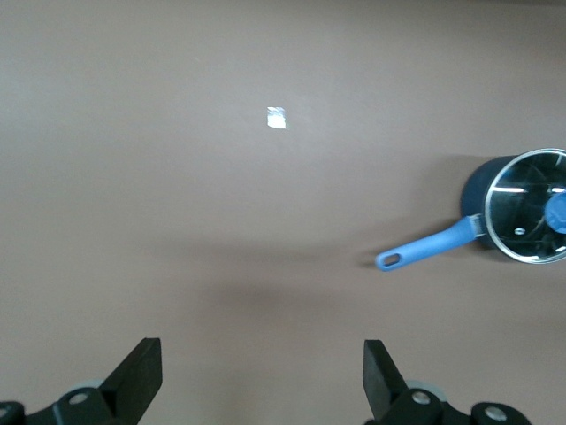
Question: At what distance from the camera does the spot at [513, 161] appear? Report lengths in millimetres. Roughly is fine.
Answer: around 491 millimeters

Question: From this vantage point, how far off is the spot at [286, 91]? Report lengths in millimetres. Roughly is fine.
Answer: around 560 millimeters

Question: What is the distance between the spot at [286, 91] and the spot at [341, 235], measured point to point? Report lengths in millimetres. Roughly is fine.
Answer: around 257 millimeters

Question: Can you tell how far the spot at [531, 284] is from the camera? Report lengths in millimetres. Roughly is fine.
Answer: around 596 millimeters

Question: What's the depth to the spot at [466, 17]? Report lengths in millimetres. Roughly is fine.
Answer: around 545 millimeters

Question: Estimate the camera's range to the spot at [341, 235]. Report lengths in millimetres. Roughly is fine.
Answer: around 588 millimeters

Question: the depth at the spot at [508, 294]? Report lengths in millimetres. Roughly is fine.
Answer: around 598 millimeters

